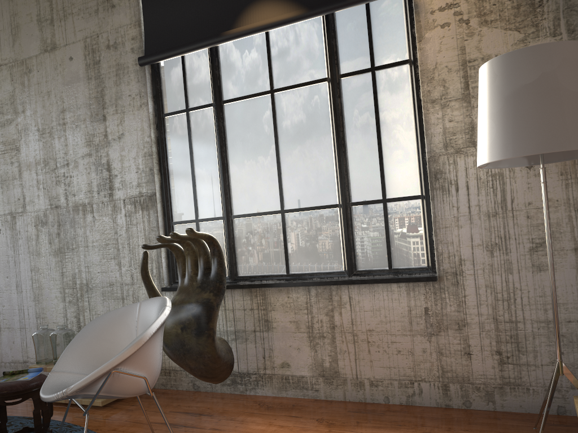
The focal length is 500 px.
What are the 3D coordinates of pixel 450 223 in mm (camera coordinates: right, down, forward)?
(1171, -66, 3622)

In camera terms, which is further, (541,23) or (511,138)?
(541,23)

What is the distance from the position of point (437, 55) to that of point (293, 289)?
6.94ft

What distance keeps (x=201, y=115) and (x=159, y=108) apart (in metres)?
0.47

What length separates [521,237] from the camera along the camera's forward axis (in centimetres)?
343

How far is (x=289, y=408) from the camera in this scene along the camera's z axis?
395 cm

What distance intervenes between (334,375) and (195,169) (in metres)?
2.23

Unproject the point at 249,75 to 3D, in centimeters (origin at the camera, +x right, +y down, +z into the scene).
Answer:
(-35, -138, 439)

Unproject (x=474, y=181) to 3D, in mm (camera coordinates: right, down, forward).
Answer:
(1317, -360, 3543)

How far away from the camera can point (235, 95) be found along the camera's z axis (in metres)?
4.46

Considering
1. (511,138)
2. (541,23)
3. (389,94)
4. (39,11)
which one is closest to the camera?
(511,138)

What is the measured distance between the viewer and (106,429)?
384 cm

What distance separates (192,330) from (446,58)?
2752mm

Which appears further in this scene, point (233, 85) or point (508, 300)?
point (233, 85)

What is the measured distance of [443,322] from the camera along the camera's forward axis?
3.67m

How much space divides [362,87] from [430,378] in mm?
2306

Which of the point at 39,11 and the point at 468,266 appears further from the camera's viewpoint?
the point at 39,11

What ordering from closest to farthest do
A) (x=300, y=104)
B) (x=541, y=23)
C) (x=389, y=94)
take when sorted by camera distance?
(x=541, y=23)
(x=389, y=94)
(x=300, y=104)

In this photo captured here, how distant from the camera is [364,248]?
4.01 meters

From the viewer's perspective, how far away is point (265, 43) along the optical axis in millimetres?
4313

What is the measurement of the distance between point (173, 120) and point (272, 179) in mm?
1203

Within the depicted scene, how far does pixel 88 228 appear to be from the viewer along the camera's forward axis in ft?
16.8

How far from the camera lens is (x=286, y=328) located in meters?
4.21
